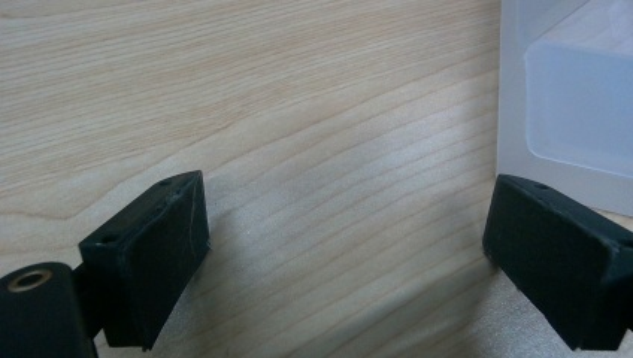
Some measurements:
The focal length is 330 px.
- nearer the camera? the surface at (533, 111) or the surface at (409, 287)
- the surface at (409, 287)
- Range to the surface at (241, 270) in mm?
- about 97 mm
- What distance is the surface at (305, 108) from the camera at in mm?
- about 124 mm
